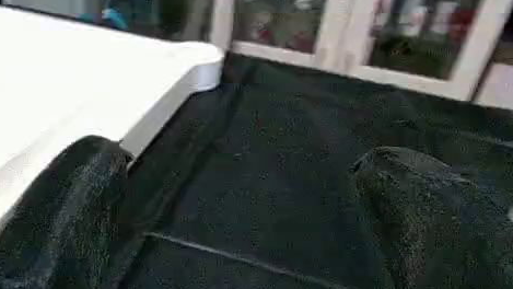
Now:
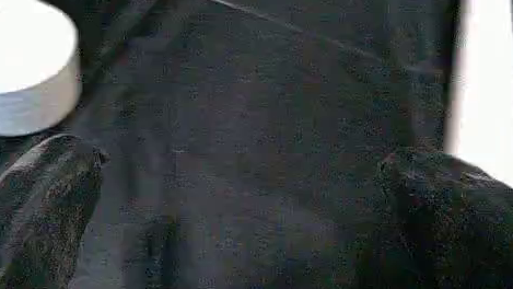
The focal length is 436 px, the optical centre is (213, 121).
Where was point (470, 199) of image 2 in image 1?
on the gripper
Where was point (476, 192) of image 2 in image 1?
on the gripper
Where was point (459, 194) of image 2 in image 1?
on the gripper
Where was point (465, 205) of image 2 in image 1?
on the gripper
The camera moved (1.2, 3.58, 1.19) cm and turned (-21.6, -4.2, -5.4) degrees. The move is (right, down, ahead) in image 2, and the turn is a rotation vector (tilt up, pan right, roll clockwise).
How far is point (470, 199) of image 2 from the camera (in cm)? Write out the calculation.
Same point in image 1: it moves with the camera, so can't triangulate
Depth ≈ 7.1 cm
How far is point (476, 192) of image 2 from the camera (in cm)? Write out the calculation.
Same point in image 1: it moves with the camera, so can't triangulate
Depth ≈ 7.2 cm
